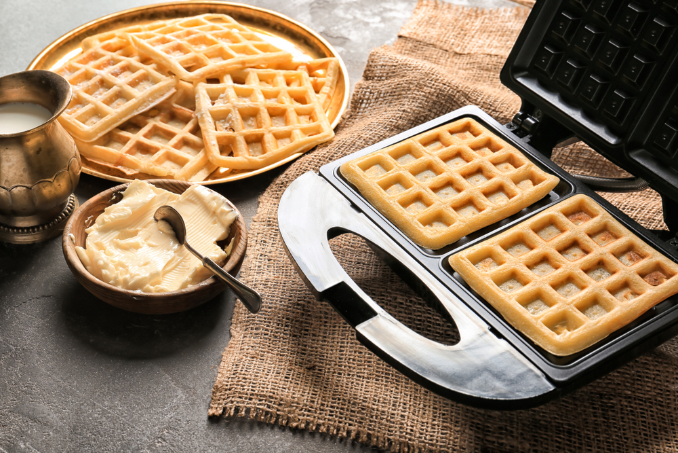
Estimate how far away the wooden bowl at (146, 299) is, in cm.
113.5
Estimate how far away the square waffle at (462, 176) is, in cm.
116.7
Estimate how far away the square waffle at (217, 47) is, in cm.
138.6
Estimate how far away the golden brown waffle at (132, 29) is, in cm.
141.5
